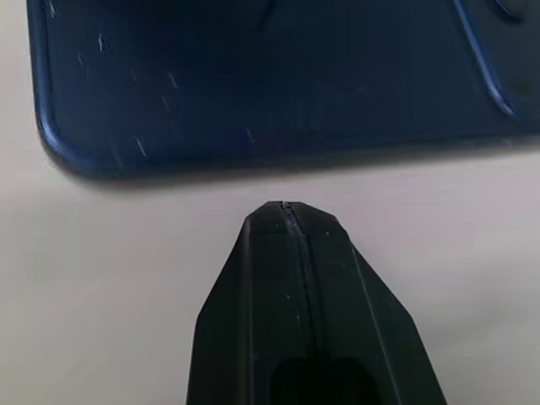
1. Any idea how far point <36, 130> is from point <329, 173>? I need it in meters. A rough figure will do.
approximately 0.08m
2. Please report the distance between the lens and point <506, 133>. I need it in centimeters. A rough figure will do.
approximately 16cm
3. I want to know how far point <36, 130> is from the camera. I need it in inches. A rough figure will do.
approximately 4in
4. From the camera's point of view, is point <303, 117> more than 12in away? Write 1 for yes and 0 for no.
0
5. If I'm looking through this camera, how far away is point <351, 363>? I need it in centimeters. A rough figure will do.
approximately 6cm
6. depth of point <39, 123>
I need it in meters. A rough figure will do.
approximately 0.11m
